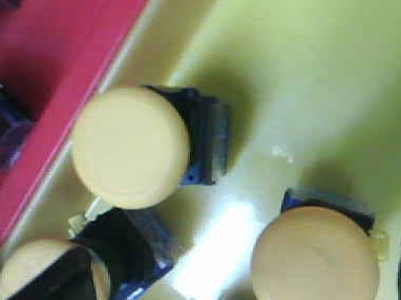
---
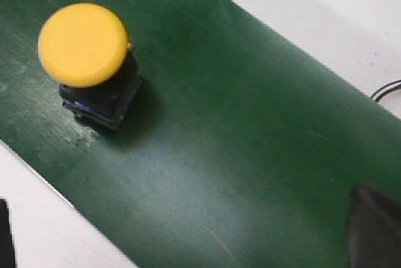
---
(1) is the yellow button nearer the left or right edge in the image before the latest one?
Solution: right
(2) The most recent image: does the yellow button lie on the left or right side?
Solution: left
